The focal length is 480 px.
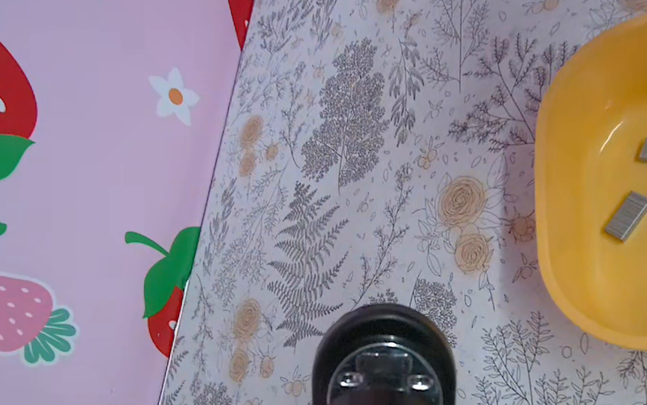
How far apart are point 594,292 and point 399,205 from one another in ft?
0.566

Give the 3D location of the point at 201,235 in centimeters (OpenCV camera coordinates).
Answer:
(-14.0, 4.0, 58.5)

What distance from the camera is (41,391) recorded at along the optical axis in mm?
479

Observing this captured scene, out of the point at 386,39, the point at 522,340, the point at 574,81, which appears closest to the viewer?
the point at 574,81

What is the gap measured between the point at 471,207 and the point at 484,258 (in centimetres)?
4.1

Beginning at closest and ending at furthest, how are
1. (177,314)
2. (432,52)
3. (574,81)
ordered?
(574,81) → (432,52) → (177,314)

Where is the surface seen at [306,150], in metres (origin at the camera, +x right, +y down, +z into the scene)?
(-0.015, -0.046, 0.508)

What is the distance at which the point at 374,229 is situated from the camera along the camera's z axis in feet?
1.337

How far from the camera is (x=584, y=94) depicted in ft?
0.905

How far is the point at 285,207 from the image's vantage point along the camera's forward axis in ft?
1.642

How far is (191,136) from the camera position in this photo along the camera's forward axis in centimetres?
63.8

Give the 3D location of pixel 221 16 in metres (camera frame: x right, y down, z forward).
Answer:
(-0.130, -0.225, 0.697)

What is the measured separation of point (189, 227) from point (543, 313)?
44.8cm

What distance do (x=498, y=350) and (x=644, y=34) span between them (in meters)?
0.188

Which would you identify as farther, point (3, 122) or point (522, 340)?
point (3, 122)

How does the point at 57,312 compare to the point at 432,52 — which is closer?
the point at 432,52

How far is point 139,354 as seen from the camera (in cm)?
55.0

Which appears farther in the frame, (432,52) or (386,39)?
(386,39)

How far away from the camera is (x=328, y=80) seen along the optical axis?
0.525 meters

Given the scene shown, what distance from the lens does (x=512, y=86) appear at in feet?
1.203

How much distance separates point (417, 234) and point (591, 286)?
141 millimetres

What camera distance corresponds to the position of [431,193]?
0.381 metres

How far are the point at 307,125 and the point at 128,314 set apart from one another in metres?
0.275
